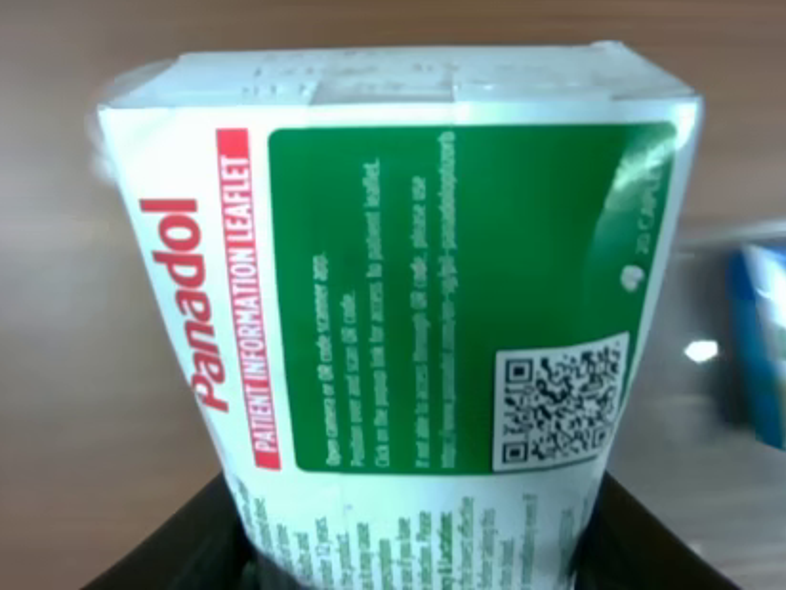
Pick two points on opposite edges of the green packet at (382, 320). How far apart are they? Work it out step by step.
Physical size ≈ 4.6 cm
Endpoints: (166, 326), (651, 313)
Size in the image = √((651 - 166)² + (326 - 313)²) = 485 px
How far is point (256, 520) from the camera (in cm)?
6.7
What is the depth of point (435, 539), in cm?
6.6
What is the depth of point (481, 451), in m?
0.062
